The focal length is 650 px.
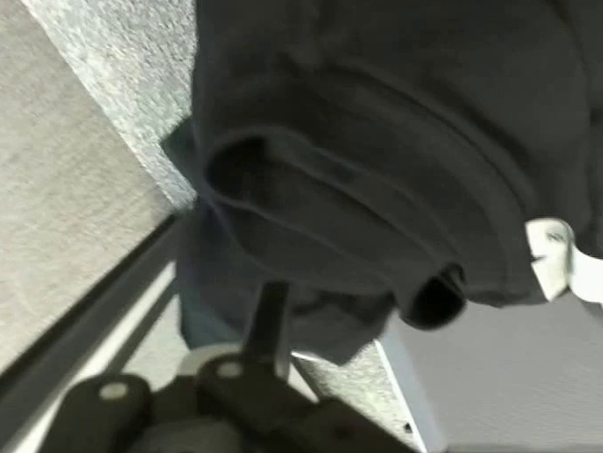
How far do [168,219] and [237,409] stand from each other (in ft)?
4.524

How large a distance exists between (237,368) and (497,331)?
0.598m

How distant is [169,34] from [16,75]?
0.375 metres

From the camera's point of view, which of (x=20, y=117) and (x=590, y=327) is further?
(x=20, y=117)

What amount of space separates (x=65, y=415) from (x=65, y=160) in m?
1.430

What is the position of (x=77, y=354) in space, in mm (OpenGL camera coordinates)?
(-276, -158, -829)

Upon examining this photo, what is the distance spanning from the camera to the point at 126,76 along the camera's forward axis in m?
1.299

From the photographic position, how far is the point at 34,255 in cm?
150.7

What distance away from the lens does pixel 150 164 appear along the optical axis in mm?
1424

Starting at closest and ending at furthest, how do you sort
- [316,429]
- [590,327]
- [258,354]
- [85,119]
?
[316,429] → [258,354] → [590,327] → [85,119]

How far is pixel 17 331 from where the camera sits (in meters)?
1.561

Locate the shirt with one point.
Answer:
(430,97)

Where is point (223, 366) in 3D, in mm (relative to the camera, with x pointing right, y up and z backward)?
(-14, -25, -116)

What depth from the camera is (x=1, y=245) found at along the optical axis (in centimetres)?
150.4

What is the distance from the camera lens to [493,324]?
0.666 metres

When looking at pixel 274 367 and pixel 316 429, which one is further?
pixel 274 367

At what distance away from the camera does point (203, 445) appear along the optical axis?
114mm

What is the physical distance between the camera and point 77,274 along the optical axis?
4.964ft
